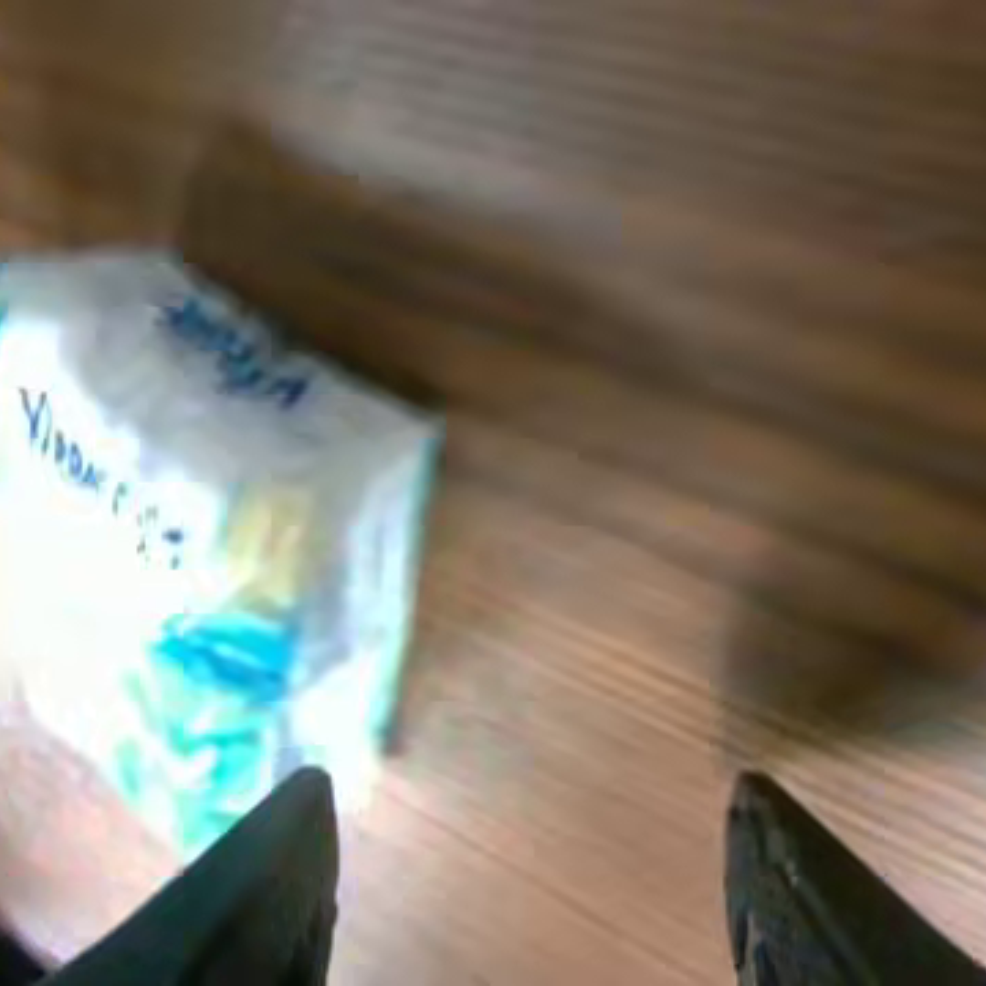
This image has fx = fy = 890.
1. How far in front of the end effector tip, along its axis, is the wipes pack at (209, 469)?
About 7 mm.
2. In order to align with the wipes pack at (209, 469), should the arm translate left or right?
Easy: left.
3. What is the vertical displacement of the wipes pack at (209, 469) from the gripper axis in the gripper's frame?
Target offset 37 mm up.
